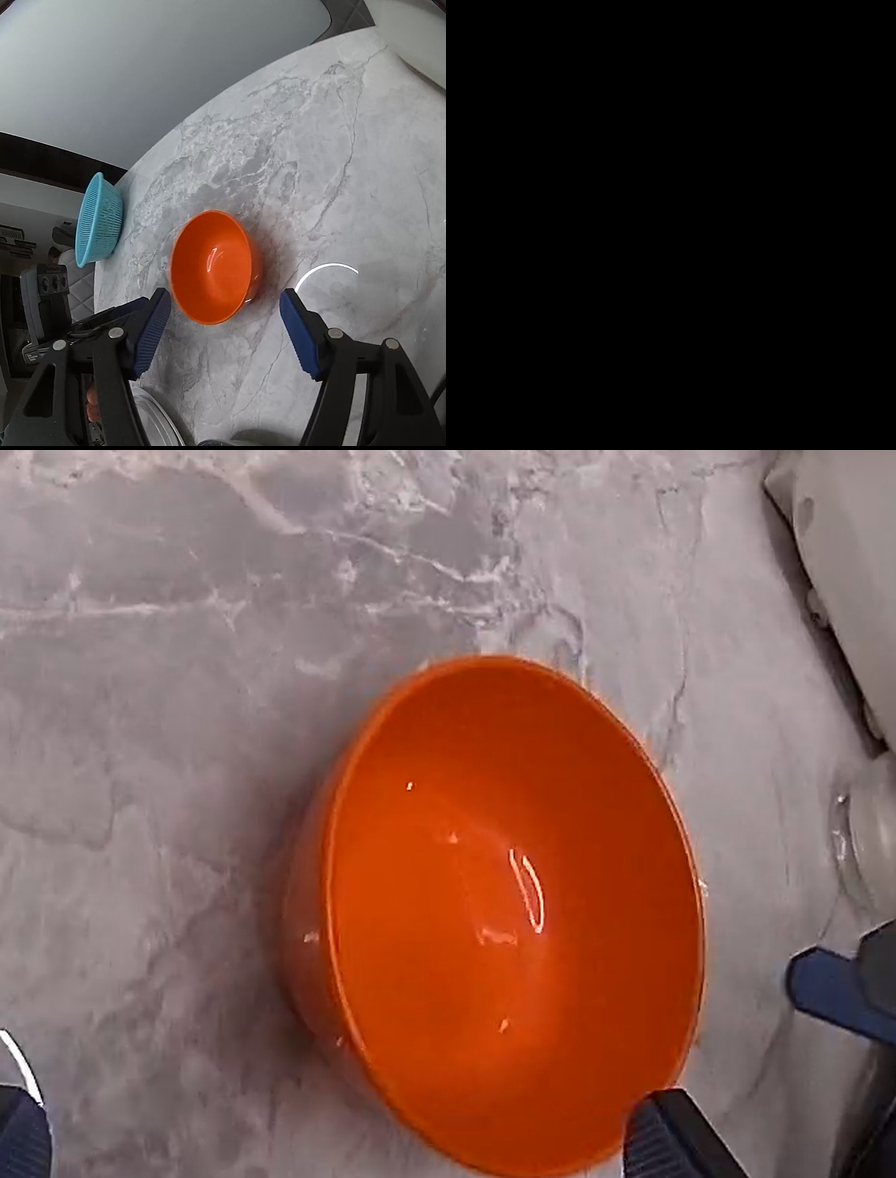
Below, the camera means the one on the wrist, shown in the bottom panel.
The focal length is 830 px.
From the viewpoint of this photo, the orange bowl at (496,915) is 8.6 in away.
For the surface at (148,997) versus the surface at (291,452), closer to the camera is the surface at (148,997).
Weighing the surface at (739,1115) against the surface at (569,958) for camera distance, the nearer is the surface at (569,958).
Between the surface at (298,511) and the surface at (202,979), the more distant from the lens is the surface at (298,511).
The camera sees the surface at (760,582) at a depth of 15.8 in.
